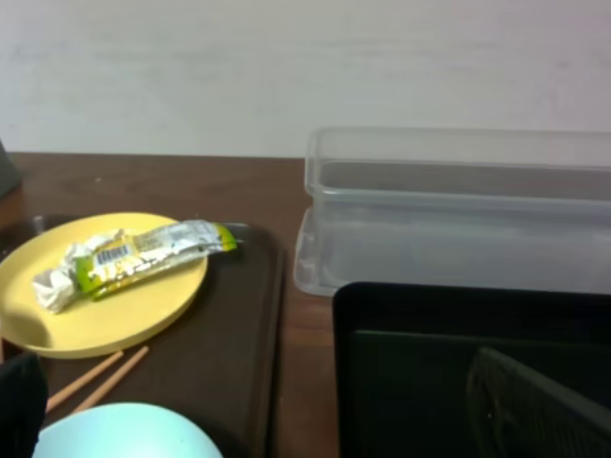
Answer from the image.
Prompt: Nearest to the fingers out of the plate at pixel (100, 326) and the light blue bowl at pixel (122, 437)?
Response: The light blue bowl

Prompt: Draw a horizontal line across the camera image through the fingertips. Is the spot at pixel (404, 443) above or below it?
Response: Below

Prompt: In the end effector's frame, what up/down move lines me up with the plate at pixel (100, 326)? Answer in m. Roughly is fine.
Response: 0.14 meters down

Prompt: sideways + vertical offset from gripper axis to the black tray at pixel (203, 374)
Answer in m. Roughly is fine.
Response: 0.03 meters left / 0.14 meters down

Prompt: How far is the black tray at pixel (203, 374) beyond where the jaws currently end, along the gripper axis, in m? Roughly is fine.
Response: 0.16 meters

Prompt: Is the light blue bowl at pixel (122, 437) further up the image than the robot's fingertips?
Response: No

